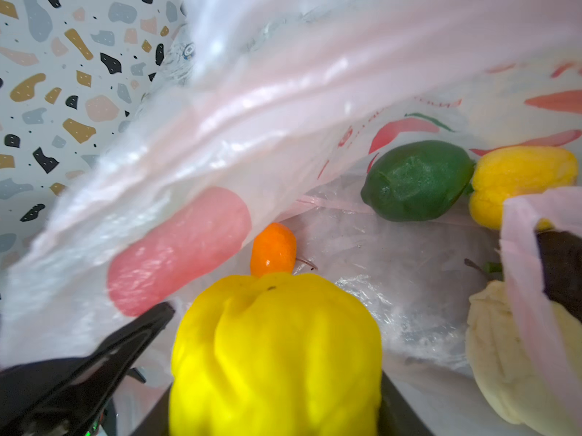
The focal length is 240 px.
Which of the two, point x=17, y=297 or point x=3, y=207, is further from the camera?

Point x=3, y=207, it's more distant.

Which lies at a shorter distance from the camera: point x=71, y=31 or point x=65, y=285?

It looks like point x=65, y=285 is nearer.

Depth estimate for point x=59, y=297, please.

Its depth is about 7.7 cm.

